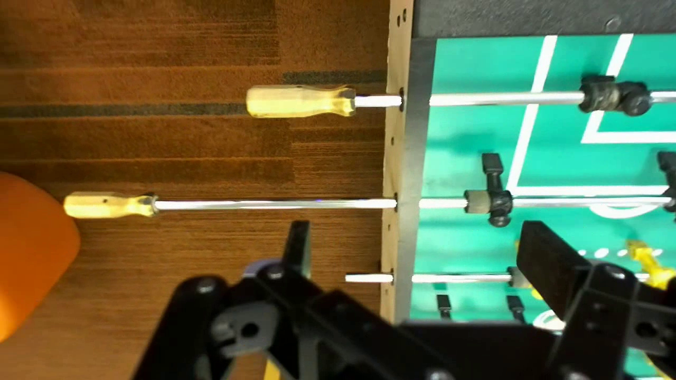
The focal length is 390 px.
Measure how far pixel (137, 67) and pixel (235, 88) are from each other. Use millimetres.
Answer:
About 320 millimetres
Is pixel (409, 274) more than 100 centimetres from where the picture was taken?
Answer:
No
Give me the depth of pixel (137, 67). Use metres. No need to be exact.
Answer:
About 1.27 metres
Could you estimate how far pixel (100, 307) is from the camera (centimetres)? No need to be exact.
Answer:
About 203 centimetres
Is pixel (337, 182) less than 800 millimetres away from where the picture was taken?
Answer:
No
